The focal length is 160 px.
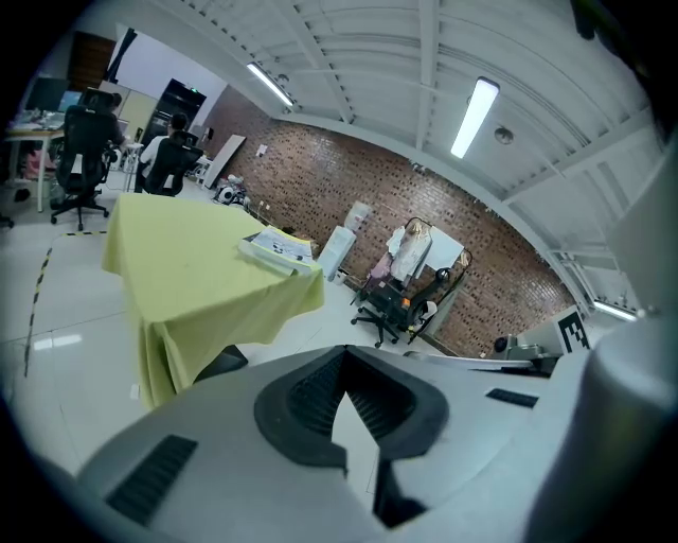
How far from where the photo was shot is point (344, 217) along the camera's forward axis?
10.120ft

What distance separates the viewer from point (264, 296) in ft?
1.44

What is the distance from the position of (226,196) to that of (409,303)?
15.007 feet

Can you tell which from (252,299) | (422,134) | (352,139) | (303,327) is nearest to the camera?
(252,299)

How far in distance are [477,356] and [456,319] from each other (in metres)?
1.07

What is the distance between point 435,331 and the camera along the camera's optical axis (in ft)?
7.55

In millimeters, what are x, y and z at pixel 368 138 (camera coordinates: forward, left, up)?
(2841, -520, 2855)

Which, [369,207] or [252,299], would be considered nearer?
[252,299]

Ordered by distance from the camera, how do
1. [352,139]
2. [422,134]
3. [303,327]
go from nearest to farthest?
[303,327] < [422,134] < [352,139]

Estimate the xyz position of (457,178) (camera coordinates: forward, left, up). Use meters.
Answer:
(2.457, -2.184, 1.787)

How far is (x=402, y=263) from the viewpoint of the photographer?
7.786 ft

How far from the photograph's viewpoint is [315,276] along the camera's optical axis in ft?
2.36

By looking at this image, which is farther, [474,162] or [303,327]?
[474,162]

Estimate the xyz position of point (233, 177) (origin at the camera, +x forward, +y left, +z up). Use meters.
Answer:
(3.581, 3.081, 2.618)

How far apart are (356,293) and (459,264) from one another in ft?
6.18

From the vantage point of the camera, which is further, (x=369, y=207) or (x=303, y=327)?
(x=369, y=207)

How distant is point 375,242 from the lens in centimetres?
296.7

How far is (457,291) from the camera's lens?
2.32 metres

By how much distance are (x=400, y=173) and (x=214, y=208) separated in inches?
124.92

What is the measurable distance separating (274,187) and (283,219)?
2.982 feet

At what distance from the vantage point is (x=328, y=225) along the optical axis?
3176 mm

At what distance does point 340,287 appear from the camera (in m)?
2.86

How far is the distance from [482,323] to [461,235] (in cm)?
179.7
